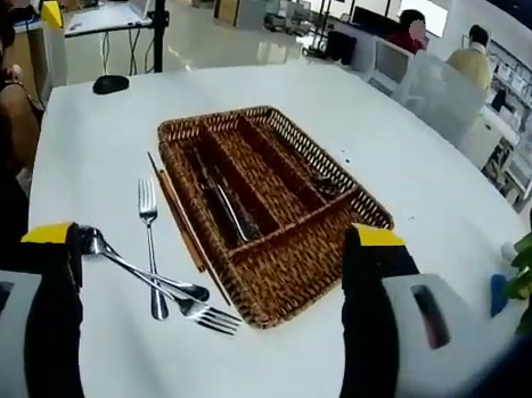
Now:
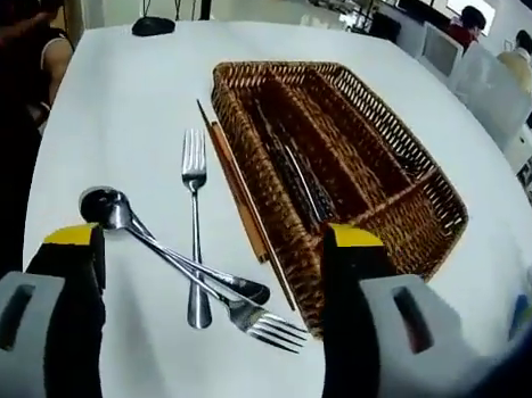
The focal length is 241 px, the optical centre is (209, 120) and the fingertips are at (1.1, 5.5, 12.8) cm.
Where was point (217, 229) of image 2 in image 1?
[167, 249]
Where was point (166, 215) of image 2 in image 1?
[129, 242]
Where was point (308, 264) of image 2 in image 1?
[226, 268]
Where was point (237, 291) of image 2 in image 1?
[186, 292]
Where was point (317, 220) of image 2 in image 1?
[242, 238]
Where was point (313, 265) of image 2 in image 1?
[229, 269]
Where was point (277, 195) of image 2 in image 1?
[207, 222]
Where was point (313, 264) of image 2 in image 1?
[229, 268]
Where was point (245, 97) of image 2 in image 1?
[186, 146]
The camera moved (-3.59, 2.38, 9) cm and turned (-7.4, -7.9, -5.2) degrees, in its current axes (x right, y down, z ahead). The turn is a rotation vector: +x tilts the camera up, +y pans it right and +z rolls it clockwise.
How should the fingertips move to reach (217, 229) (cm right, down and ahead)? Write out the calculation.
Same point in image 1: (167, 249)
Lens distortion: too large to triangulate
Depth by eye ≈ 21.3 cm
Right of the camera ≈ 0.7 cm
Down from the camera ≈ 10.4 cm
From the fingertips = (right, down, depth) - fingertips = (0.7, 10.4, 21.3) - (1.1, 5.5, 12.8) = (-0.4, 4.9, 8.5) cm
If I closed now, would that point be between the fingertips? no
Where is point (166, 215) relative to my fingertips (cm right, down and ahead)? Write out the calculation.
Same point in image 1: (129, 242)
Lens distortion: too large to triangulate
Depth by eye ≈ 21.9 cm
Right of the camera ≈ -4.1 cm
Down from the camera ≈ 9.3 cm
From the fingertips = (right, down, depth) - fingertips = (-4.1, 9.3, 21.9) - (1.1, 5.5, 12.8) = (-5.2, 3.8, 9.1) cm
If I closed now, would that point be between the fingertips? no
